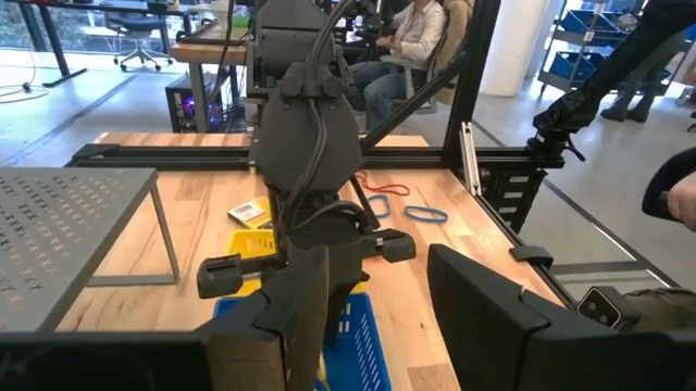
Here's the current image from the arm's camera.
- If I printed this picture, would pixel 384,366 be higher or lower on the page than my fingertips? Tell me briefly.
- In the picture, pixel 384,366 appears lower than the fingertips.
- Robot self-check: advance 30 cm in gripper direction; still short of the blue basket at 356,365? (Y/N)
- N
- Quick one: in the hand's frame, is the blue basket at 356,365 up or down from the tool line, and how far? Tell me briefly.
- 22.6 cm down.
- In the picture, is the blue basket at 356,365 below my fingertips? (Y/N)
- Y.
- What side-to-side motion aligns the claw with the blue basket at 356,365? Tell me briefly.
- Something like 0.5 cm to the left.
